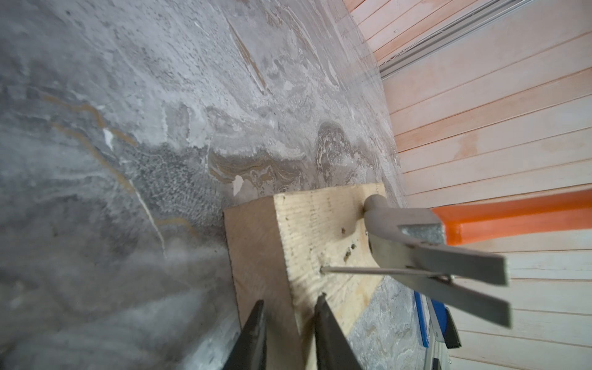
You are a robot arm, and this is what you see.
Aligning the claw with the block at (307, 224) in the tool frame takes 0.008 meters right and 0.026 meters up.
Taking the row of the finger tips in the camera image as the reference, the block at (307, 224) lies above it.
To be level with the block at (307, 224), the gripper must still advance 0.024 meters.
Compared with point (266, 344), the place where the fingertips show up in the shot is higher.
